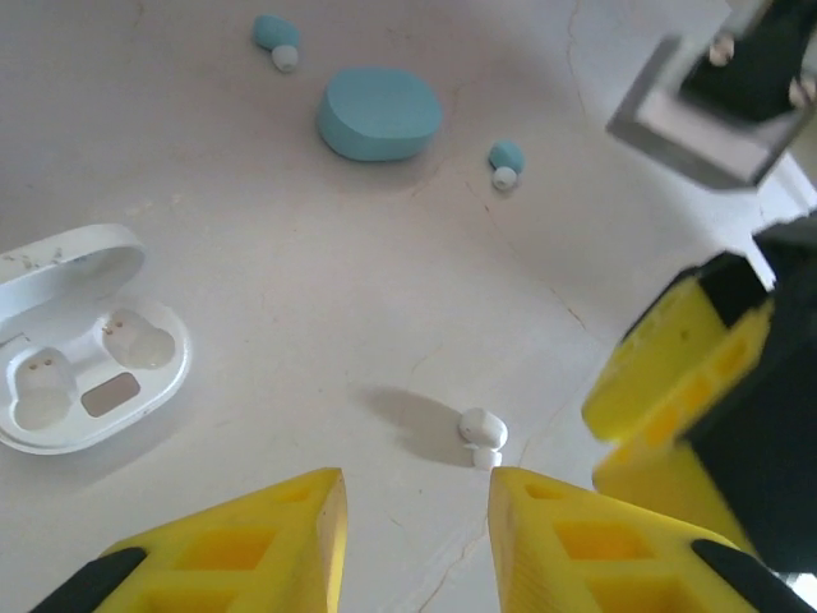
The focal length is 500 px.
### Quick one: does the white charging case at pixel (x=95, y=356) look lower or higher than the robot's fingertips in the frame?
higher

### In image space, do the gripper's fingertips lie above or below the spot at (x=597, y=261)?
below

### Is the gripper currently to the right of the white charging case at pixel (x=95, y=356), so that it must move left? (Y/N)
Y

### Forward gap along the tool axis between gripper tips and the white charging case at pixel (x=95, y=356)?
approx. 64 mm

